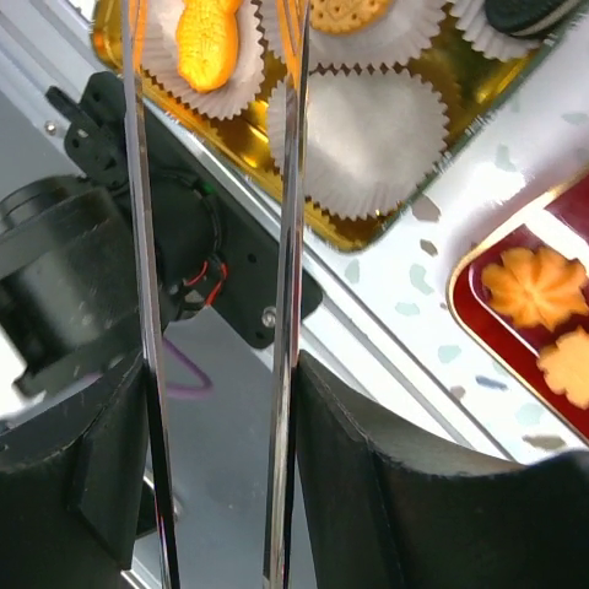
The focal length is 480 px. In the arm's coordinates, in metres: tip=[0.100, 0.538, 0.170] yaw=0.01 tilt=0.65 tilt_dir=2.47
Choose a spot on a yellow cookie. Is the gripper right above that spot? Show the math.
Yellow cookie: pixel (206, 36)
Where the gripper would land: (362, 223)
Error right in the picture ≈ -0.078 m
Error up in the picture ≈ 0.091 m
Picture right, in the arm's axes = (cos(yaw), sin(yaw)) = (cos(0.01), sin(0.01)) = (1.000, 0.010)
Picture up, in the arm's axes = (-sin(yaw), cos(yaw)) = (-0.010, 1.000)
Move = error right × picture right + error up × picture up = -0.078 × (1.000, 0.010) + 0.091 × (-0.010, 1.000) = (-0.079, 0.090) m
New position = tip + move = (0.100, 0.538) + (-0.079, 0.090) = (0.021, 0.628) m
Length of the move = √((-0.079)² + 0.090²) = 0.120 m
Lined up (within 0.02 m)? 0.120 ≥ 0.02, so no
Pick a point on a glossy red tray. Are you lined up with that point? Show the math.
Glossy red tray: pixel (566, 220)
Where the gripper would land: (362, 223)
Error right in the picture ≈ 0.090 m
Error up in the picture ≈ 0.019 m
Picture right, in the arm's axes = (cos(yaw), sin(yaw)) = (cos(0.01), sin(0.01)) = (1.000, 0.010)
Picture up, in the arm's axes = (-sin(yaw), cos(yaw)) = (-0.010, 1.000)
Move = error right × picture right + error up × picture up = 0.090 × (1.000, 0.010) + 0.019 × (-0.010, 1.000) = (0.090, 0.020) m
New position = tip + move = (0.100, 0.538) + (0.090, 0.020) = (0.190, 0.558) m
Length of the move = √(0.090² + 0.020²) = 0.092 m
Lined up (within 0.02 m)? 0.092 ≥ 0.02, so no
